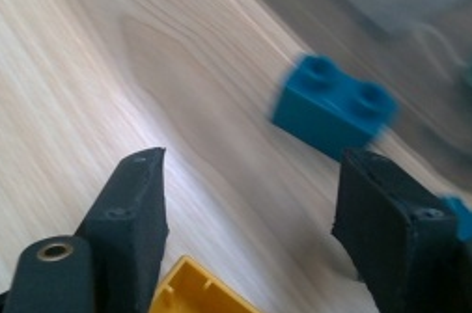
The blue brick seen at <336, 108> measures 0.030 m across.
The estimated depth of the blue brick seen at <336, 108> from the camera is 0.116 m.
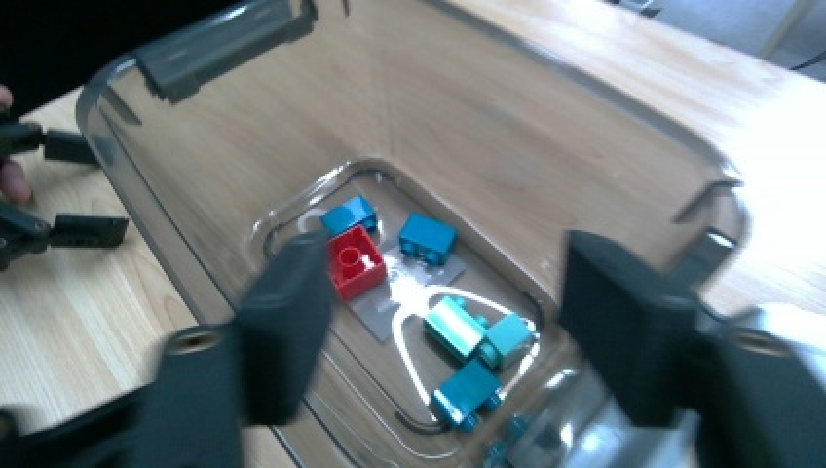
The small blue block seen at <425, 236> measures 0.031 m across.
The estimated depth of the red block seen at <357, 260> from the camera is 0.246 m.
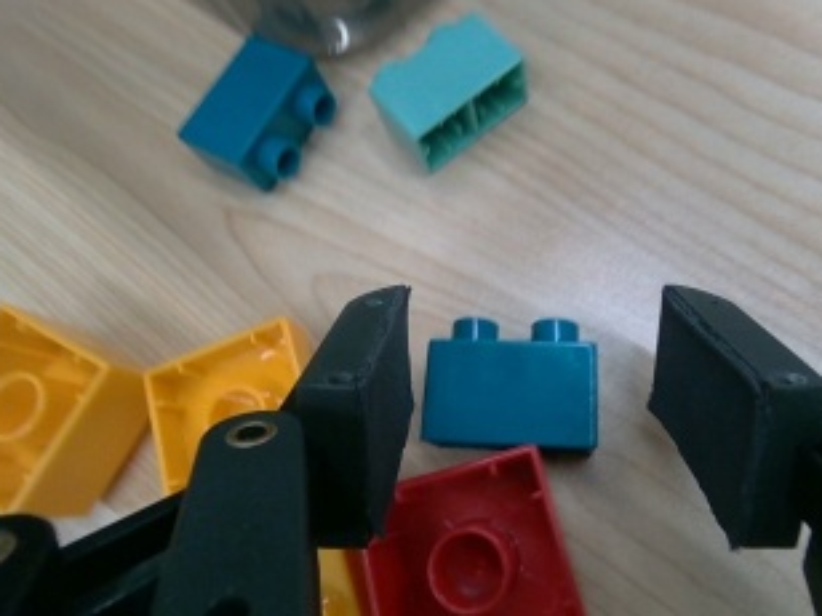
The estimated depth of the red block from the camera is 0.099 m.
